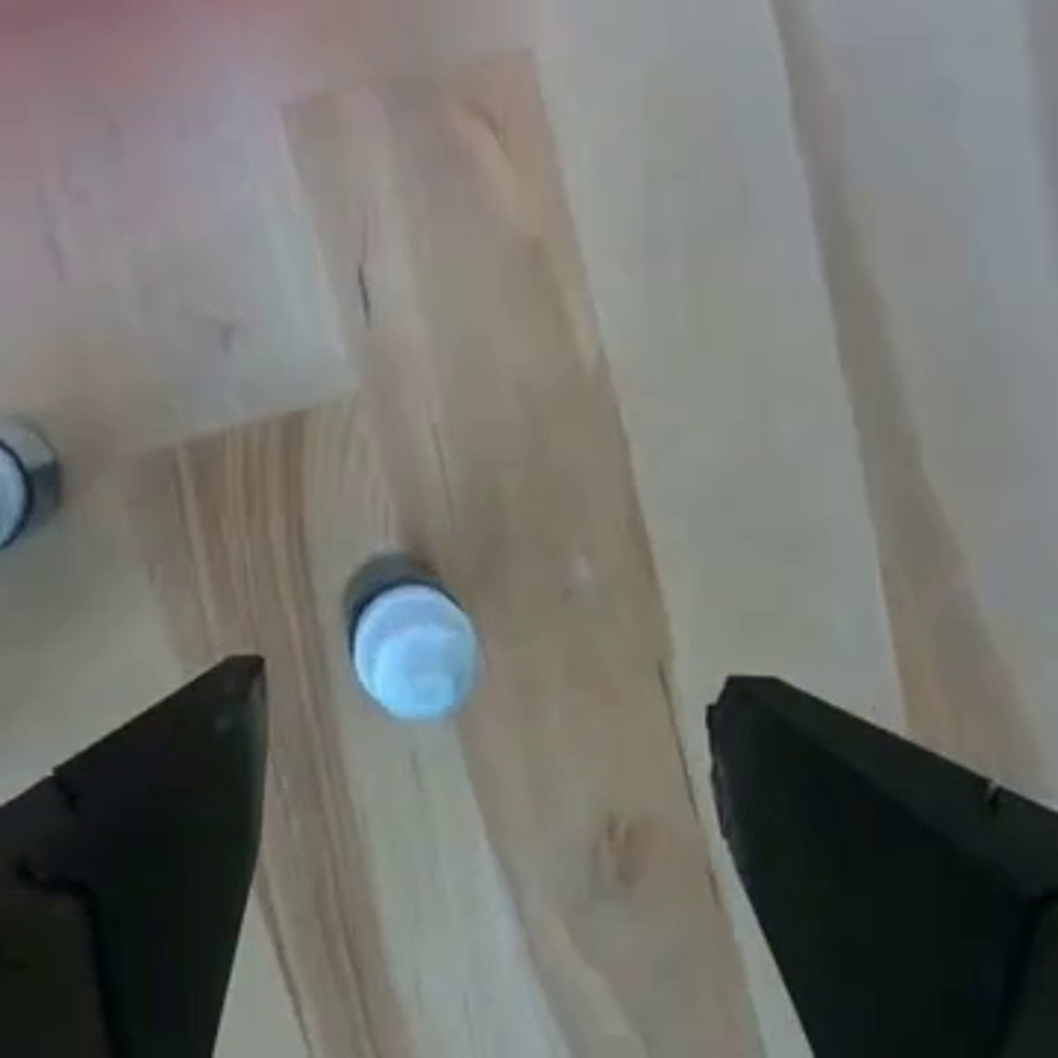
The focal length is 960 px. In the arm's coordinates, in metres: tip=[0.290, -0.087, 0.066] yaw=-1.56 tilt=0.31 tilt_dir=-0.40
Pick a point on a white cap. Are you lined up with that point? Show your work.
White cap: pixel (415, 636)
Going straight down, the gripper lands at: (470, 670)
Error right in the image ≈ -0.007 m
Error up in the image ≈ 0.004 m
Image right, in the arm's axes = (cos(yaw), sin(yaw)) = (cos(-1.56), sin(-1.56)) = (0.011, -1.000)
Image up, in the arm's axes = (-sin(yaw), cos(yaw)) = (1.000, 0.011)
Move = error right * image right + error up * image up = -0.007 * (0.011, -1.000) + 0.004 * (1.000, 0.011) = (0.004, 0.007) m
New position = tip + move = (0.290, -0.087) + (0.004, 0.007) = (0.294, -0.080) m
Distance to move = sqrt(0.004^2 + 0.007^2) = 0.008 m
Lined up (within 0.02 m)? 0.008 < 0.02, so yes
